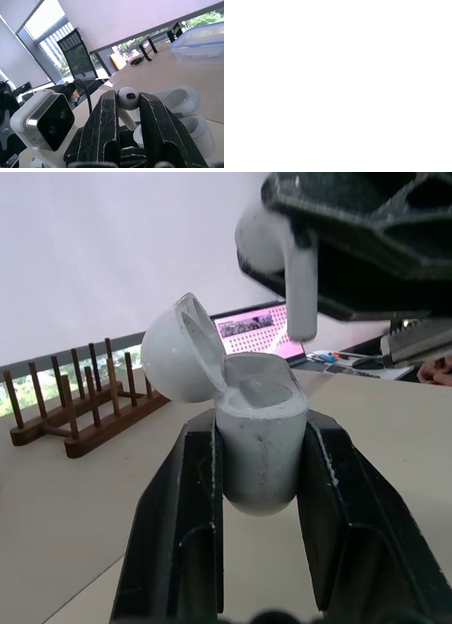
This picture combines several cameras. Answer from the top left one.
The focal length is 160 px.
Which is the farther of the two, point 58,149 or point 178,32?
point 178,32

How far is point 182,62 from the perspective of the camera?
486 millimetres

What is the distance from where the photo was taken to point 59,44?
156.9 cm

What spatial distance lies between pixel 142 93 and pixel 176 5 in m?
0.803

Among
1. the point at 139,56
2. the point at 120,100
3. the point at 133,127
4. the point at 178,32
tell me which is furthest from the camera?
the point at 139,56

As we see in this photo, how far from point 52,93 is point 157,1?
32.72 inches

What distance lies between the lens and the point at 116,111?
73mm

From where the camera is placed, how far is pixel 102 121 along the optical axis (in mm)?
66

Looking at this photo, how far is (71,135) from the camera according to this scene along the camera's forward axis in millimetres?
167

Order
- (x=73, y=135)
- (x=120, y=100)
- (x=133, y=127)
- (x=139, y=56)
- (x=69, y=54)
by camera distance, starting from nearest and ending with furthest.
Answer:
(x=120, y=100) → (x=133, y=127) → (x=73, y=135) → (x=139, y=56) → (x=69, y=54)

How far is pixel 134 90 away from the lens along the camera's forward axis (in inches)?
3.72

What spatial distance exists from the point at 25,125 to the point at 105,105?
0.081 m

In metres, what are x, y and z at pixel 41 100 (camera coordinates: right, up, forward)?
(-0.058, -0.014, 0.133)

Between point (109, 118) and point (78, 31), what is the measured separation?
4.571ft

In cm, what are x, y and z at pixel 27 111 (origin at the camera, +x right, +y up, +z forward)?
(-6.5, -2.2, 12.5)

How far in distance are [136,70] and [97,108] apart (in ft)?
1.916

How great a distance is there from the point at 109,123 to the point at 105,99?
0.021m

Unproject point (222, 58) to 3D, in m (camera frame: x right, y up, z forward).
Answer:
(0.268, 0.061, 0.370)

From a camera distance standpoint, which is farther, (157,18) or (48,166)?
(157,18)

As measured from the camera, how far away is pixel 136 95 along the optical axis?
0.092m

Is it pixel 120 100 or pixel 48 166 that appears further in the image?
pixel 48 166

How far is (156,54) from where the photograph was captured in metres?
0.667

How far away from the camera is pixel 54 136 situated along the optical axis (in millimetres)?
135
